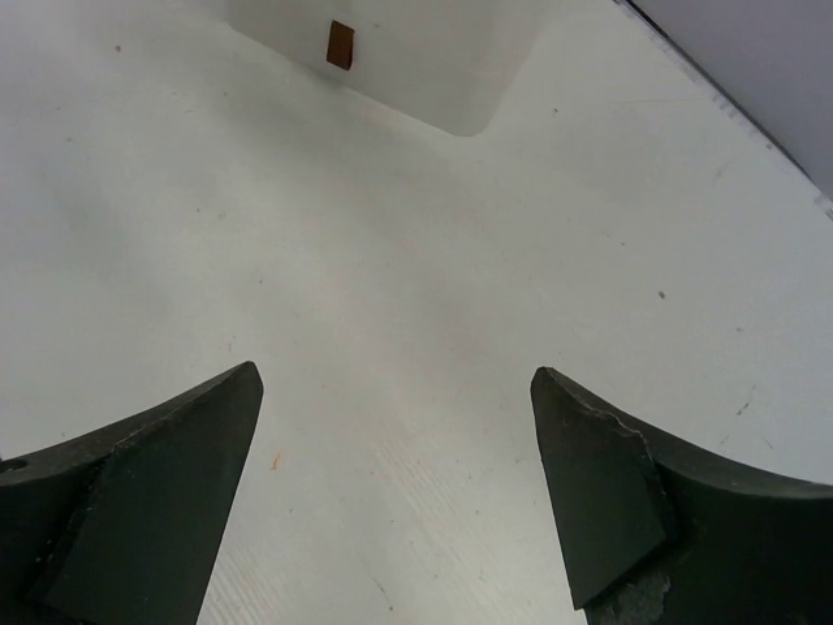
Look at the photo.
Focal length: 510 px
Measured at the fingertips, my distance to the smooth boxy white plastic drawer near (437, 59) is 342 mm.
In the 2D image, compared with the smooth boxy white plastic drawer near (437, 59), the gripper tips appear lower.
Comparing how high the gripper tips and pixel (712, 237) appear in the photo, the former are lower.
